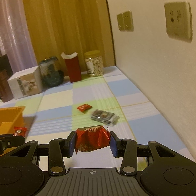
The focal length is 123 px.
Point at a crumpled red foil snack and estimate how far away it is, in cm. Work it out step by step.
Pixel: (92, 139)
Endpoints: (90, 126), (93, 150)
Span in the image = √((93 − 90)² + (150 − 126)²) = 24 px
Real span ≈ 2.7 cm
Distance = focal length × real span ÷ span in the image = 123 × 2.7 ÷ 24 = 13.8 cm
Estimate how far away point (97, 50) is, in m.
0.73
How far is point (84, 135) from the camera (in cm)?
13.1
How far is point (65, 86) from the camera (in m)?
0.66
